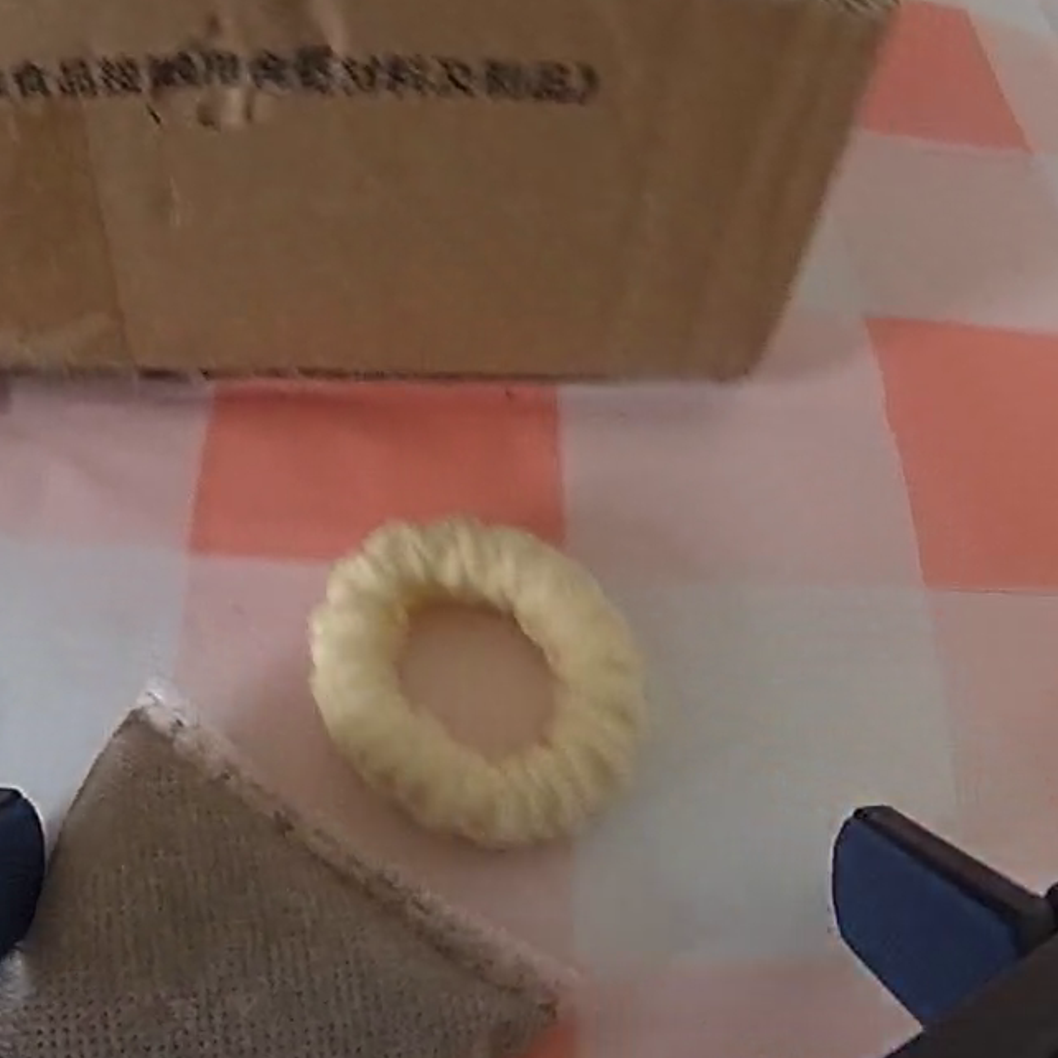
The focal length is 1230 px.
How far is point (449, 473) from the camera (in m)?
0.188
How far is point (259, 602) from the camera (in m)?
0.173
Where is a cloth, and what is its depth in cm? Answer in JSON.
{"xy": [1029, 551], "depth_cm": 18.8}
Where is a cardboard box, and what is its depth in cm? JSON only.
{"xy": [196, 142], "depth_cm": 14.6}
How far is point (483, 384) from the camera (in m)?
0.197
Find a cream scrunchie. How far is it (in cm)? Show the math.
Pixel: (526, 796)
Endpoints: (350, 556), (607, 800)
Apparent size = √((607 − 350)² + (800 − 556)²) = 354 px
Real size ≈ 4.7 cm
Distance from the camera = focal length × real size ÷ apparent size = 1230 × 4.7 ÷ 354 = 16.3 cm
